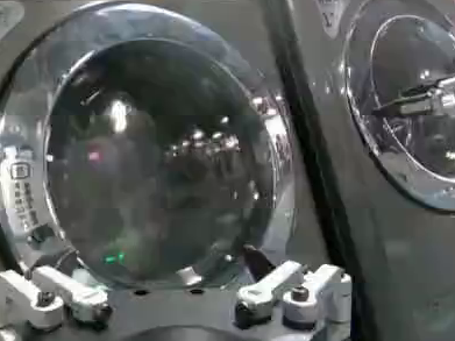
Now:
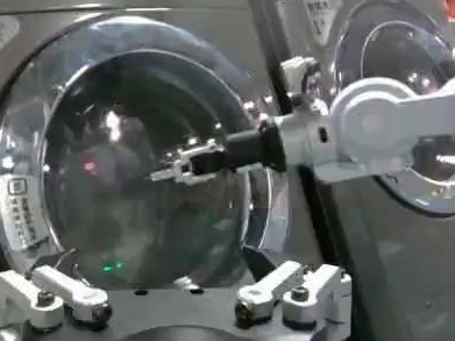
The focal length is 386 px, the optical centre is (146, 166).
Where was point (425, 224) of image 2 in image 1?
[433, 221]
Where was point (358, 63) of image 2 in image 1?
[368, 57]
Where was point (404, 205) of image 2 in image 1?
[412, 201]
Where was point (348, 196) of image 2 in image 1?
[355, 191]
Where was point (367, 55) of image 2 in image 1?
[377, 49]
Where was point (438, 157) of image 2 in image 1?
[448, 154]
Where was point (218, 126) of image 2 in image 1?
[224, 120]
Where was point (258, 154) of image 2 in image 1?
moved
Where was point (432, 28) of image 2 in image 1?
[444, 23]
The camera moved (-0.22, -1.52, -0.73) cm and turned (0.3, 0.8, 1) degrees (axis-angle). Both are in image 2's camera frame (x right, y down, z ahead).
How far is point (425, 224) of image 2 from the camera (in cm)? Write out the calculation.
In image 1: (433, 221)
Lens distortion: small
Corrected for the turn = (433, 221) rotated by (-0.3, -0.8, -1) degrees = (426, 218)
Parallax in y = 218 - 224 = -6 px, too small to triangulate
Depth by eye ≈ 88.9 cm
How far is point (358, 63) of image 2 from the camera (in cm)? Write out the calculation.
In image 1: (368, 57)
Lens distortion: small
Corrected for the turn = (368, 57) rotated by (-0.3, -0.8, -1) degrees = (359, 56)
Parallax in y = 56 - 63 = -7 px, too small to triangulate
Depth by eye ≈ 91.2 cm
